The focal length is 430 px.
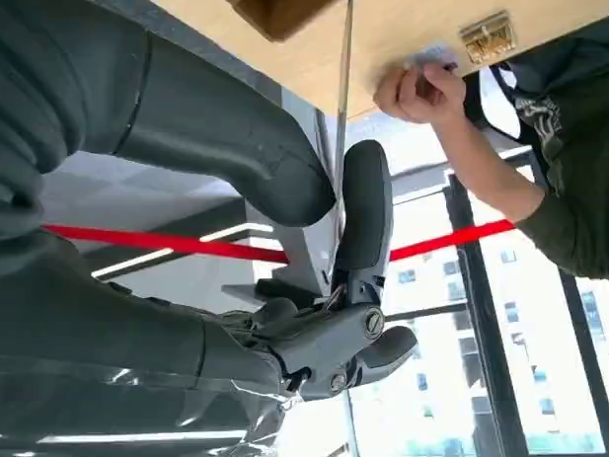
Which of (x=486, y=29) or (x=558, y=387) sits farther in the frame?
(x=558, y=387)

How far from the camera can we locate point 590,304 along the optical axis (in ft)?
8.739

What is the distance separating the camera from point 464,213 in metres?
3.213

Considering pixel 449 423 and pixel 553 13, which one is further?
pixel 449 423

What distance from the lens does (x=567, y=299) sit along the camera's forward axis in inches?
107.24

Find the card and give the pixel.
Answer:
(346, 79)

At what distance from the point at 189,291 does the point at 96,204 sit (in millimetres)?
934

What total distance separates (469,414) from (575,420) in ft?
2.211

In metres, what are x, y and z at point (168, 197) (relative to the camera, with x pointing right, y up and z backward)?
(-0.930, 0.211, -3.029)

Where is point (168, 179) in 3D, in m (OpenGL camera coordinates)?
(-0.836, 0.306, -2.724)

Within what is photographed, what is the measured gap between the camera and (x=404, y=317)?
3264 mm

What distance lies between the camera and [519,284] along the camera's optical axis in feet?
9.510

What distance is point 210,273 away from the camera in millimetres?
3345

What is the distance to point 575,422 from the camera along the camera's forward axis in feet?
8.512

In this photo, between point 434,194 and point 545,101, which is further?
point 434,194

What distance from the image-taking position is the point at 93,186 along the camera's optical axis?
8.737ft

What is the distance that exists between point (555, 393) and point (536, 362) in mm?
217

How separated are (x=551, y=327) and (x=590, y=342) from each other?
24.7cm
